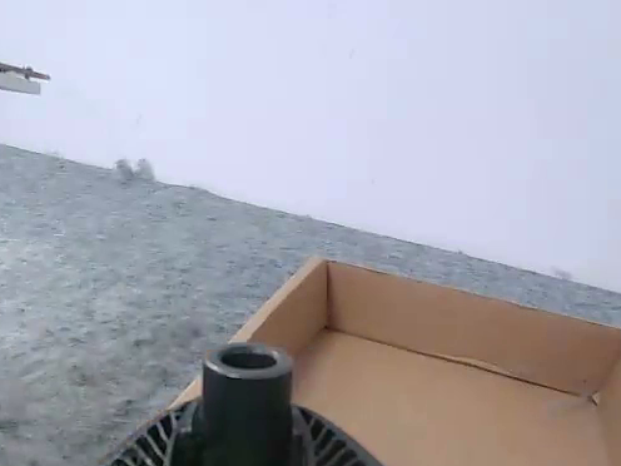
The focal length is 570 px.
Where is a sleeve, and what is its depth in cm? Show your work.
Pixel: (246, 387)
Edges: (200, 437), (292, 437)
Apparent size = 292 − 200 = 92 px
Actual size ≈ 1.9 cm
Depth = focal length × actual size ÷ apparent size = 570 × 1.9 ÷ 92 = 11.8 cm
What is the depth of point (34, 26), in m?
0.519
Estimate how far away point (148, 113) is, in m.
0.506
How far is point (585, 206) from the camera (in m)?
0.386
